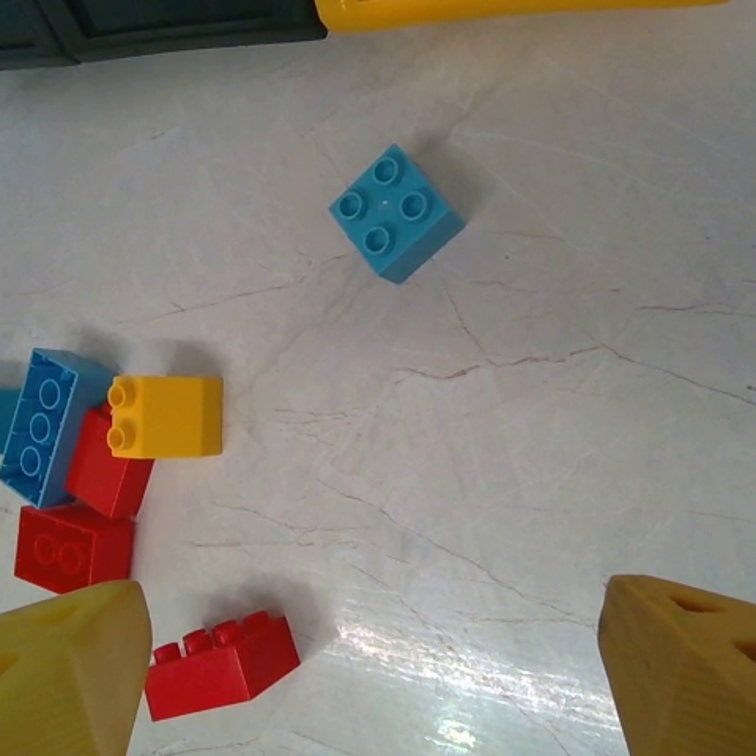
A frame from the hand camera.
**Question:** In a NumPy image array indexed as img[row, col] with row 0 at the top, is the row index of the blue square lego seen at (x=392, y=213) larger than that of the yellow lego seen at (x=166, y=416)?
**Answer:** no

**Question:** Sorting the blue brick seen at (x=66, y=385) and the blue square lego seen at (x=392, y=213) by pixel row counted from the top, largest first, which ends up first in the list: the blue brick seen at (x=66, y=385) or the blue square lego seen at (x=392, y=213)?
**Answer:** the blue brick

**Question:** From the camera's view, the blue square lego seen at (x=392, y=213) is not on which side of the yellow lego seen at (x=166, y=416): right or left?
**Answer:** left

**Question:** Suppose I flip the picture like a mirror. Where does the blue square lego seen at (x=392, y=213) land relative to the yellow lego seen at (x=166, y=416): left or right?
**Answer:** left

